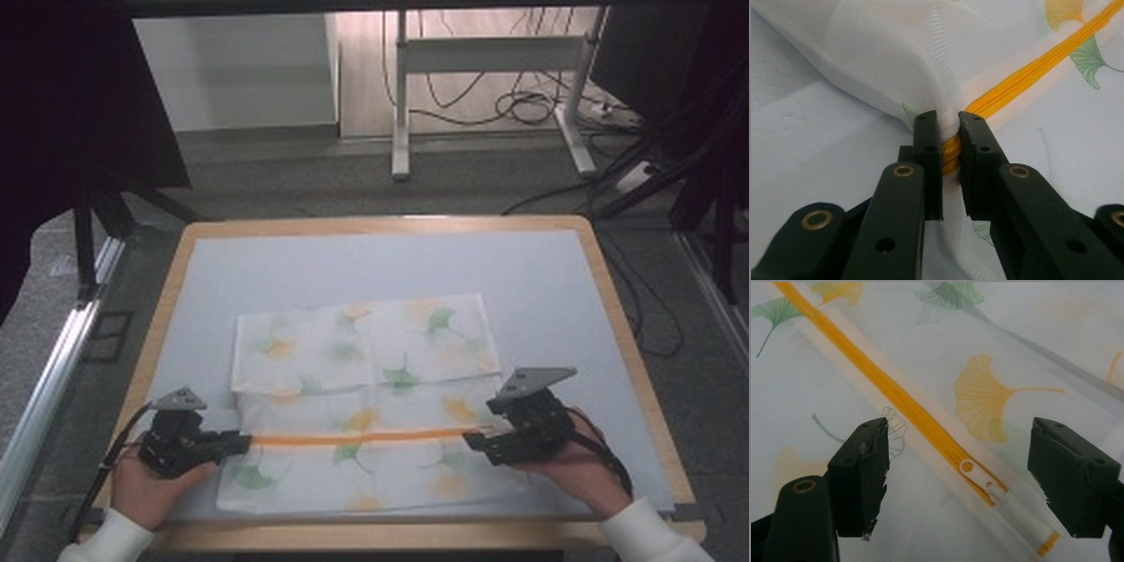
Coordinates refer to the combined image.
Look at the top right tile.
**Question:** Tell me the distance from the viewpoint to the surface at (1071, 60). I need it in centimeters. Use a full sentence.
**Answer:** The surface at (1071, 60) appears at a camera distance of 20 centimeters.

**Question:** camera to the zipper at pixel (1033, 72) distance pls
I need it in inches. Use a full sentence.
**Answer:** In this image, the depth of the zipper at pixel (1033, 72) is roughly 7 inches.

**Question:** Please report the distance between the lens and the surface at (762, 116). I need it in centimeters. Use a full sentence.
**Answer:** The surface at (762, 116) lies at roughly 11 centimeters from the camera.

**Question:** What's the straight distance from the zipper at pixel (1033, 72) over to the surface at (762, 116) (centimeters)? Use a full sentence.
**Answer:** A string stretched from the zipper at pixel (1033, 72) to the surface at (762, 116) would measure 17 centimeters.

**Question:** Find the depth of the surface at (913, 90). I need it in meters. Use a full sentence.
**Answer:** Relative to the camera, the surface at (913, 90) sits at a depth of 0.11 meters.

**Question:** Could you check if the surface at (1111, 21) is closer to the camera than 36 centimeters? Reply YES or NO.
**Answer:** YES

